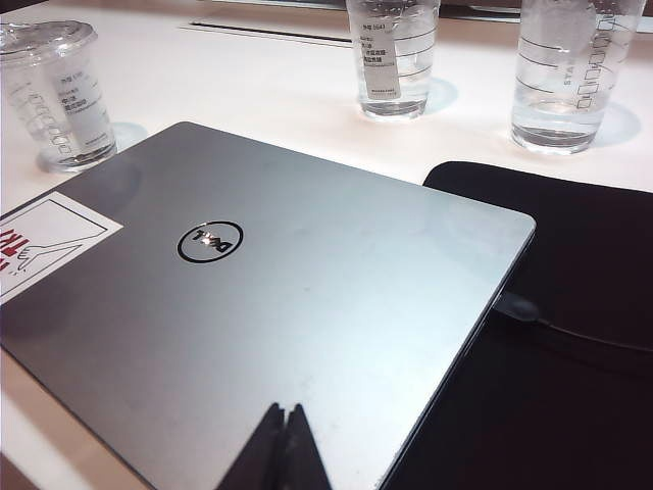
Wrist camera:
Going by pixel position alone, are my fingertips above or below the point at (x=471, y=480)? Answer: above
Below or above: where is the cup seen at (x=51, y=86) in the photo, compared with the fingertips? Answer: above
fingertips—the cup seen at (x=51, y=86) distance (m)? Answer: 0.371
